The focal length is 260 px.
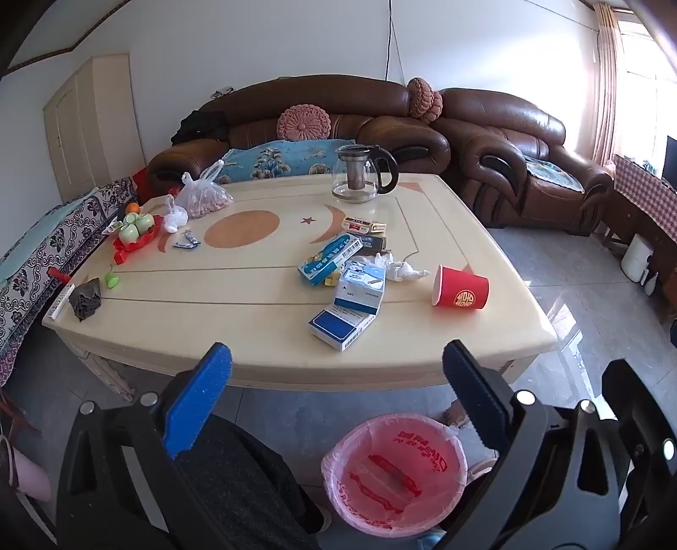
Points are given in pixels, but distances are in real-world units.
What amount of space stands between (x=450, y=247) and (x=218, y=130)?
5.902 feet

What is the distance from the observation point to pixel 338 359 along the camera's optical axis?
342 mm

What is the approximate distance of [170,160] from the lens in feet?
4.164

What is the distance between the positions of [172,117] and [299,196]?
2171mm

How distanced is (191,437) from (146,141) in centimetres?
304.6

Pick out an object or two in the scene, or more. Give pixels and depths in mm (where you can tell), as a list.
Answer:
- blue-and-white box (341,328): 352 mm
- cream table (212,322): 397 mm
- glass teapot (363,175)
- pink liner (396,474): 531 mm
- red paper cup (460,293): 367 mm

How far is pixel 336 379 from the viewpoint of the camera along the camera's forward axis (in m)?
0.346

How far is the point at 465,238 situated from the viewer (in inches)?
22.10

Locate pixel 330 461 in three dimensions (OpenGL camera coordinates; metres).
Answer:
(-0.015, -0.338, -0.376)

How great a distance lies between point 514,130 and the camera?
153.5 cm

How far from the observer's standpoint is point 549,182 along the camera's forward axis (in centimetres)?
117.6

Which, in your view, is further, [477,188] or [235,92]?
[235,92]

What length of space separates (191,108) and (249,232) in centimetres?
213.0

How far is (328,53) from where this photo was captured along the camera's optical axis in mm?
1516

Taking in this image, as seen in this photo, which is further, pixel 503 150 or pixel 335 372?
pixel 503 150

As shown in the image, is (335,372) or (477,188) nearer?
(335,372)

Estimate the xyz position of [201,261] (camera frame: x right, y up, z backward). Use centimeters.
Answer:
(-31.4, 2.5, -53.8)

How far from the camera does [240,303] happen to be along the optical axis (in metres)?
0.431
